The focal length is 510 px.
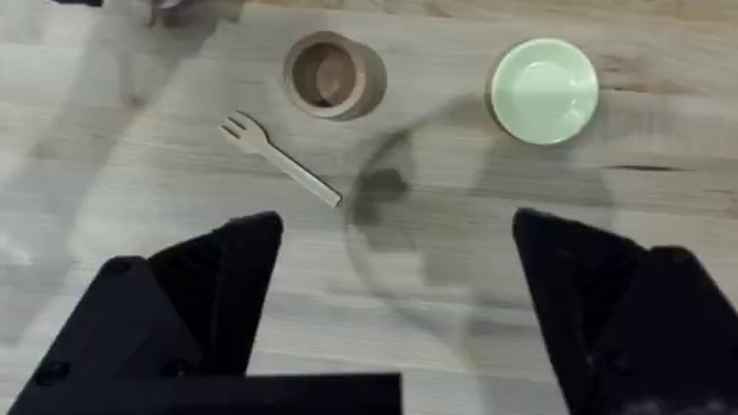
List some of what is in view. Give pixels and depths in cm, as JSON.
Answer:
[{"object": "fork", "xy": [279, 160], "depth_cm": 41.5}]

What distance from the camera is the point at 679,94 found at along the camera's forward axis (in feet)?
1.246

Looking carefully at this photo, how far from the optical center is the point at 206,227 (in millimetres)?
432

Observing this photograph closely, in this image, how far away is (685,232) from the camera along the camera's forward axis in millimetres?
392

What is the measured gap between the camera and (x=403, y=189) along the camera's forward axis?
41.1cm

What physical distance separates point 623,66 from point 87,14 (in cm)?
42.7

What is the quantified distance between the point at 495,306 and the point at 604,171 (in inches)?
5.39

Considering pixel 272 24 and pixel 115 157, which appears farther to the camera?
pixel 115 157

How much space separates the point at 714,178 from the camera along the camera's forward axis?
0.385 m

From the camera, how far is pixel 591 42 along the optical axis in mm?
382

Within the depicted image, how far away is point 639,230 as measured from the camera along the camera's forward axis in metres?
0.396

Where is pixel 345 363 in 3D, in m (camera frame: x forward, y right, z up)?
(0.435, -0.019, -0.130)

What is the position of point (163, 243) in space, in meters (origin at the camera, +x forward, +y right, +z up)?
(0.437, -0.170, -0.029)

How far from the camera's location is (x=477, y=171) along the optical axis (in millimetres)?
403

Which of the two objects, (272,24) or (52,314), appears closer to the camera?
(272,24)

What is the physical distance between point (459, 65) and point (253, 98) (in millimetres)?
166

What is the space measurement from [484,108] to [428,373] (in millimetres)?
221
